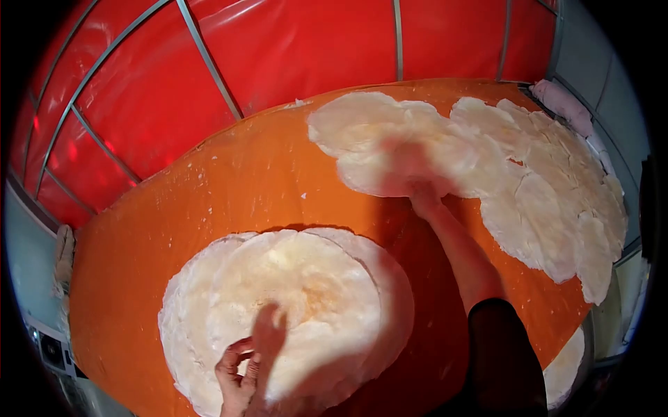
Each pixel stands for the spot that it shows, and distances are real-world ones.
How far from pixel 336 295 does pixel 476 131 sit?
0.754 meters

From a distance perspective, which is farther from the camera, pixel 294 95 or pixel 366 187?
pixel 294 95

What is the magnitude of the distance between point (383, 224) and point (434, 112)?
51.5 centimetres

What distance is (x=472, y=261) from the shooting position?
282 mm

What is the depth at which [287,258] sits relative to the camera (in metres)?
0.454

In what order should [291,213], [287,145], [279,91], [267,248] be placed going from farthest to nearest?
1. [279,91]
2. [287,145]
3. [291,213]
4. [267,248]

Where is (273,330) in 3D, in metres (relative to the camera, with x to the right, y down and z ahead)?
(-0.116, 0.243, 0.369)

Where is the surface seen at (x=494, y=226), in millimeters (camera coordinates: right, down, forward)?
(439, 43, 446)

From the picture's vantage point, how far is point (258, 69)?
65.9 centimetres

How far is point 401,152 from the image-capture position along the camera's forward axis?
600 mm

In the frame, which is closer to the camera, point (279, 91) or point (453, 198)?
point (453, 198)

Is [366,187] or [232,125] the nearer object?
[366,187]

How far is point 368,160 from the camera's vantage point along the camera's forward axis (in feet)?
1.989

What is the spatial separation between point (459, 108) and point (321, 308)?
902 mm

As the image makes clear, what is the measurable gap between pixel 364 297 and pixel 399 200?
0.847 feet

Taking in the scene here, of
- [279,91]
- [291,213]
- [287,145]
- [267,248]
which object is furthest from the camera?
[279,91]

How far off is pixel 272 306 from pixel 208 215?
0.367 meters

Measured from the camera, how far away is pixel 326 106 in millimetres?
768

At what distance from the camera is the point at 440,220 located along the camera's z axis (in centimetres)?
38.3

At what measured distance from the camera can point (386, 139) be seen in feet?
2.078

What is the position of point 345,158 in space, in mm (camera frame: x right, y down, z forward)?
(45, -153, 622)

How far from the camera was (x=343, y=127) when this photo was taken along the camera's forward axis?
68.8cm

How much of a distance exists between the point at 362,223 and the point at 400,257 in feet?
0.405
